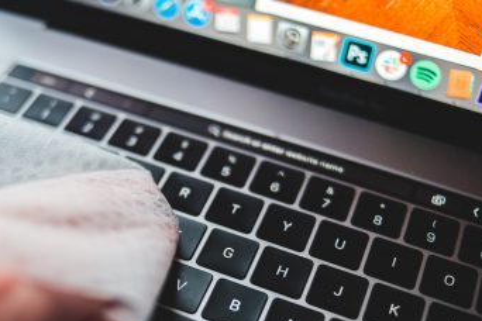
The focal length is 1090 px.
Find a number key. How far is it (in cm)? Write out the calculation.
Position in the image: (431, 233)
Edge pixels: (409, 224), (455, 241)
Size in pixels = √((455 − 409)² + (241 − 224)²) = 49 px
True size ≈ 1.5 cm
Depth = focal length × true size ÷ size in pixels = 1090 × 1.5 ÷ 49 = 33.4 cm
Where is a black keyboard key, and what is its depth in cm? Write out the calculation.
Position in the image: (234, 306)
Edge pixels: (207, 301), (262, 309)
Size in pixels = √((262 − 207)² + (309 − 301)²) = 56 px
True size ≈ 1.6 cm
Depth = focal length × true size ÷ size in pixels = 1090 × 1.6 ÷ 56 = 31.1 cm
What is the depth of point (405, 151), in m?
0.36
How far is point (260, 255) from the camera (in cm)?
32.9
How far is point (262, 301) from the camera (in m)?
0.32
